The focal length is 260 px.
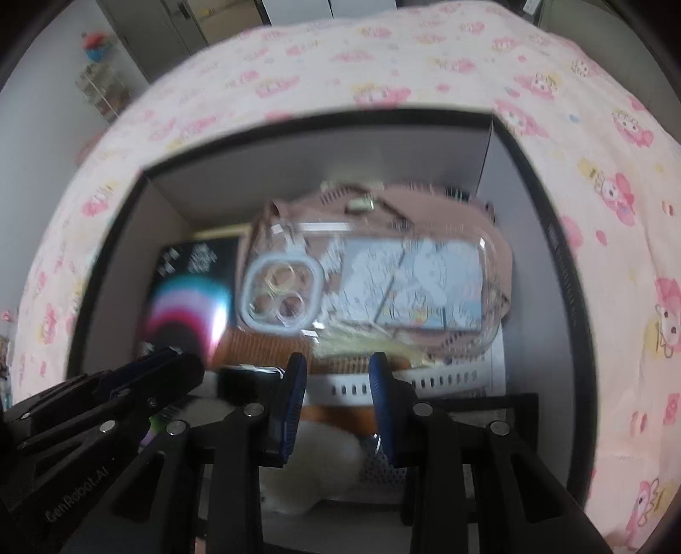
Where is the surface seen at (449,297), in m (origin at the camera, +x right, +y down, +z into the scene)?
(0.061, 0.003, 0.134)

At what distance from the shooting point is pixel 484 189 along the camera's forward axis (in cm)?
17.0

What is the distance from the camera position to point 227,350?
0.501 feet

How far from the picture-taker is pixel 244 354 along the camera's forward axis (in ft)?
0.480

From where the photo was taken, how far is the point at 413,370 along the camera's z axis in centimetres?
12.7

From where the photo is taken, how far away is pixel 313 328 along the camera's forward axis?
14.2 centimetres

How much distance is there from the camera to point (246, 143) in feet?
0.542

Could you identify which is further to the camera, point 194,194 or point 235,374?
point 194,194

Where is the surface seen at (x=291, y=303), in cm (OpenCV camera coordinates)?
(-2.6, 0.7, 14.9)

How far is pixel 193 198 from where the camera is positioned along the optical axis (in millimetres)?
216

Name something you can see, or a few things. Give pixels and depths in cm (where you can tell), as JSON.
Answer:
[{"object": "small rack", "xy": [98, 85]}, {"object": "perforated strap", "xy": [442, 379], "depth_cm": 12.3}]

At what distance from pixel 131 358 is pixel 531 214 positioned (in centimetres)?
30.9

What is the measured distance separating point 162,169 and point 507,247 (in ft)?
0.918

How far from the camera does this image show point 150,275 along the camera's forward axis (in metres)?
0.202

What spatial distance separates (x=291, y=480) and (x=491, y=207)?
213 mm

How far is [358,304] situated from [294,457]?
86 millimetres

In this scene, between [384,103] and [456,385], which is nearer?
[456,385]

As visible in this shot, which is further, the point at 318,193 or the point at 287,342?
the point at 318,193
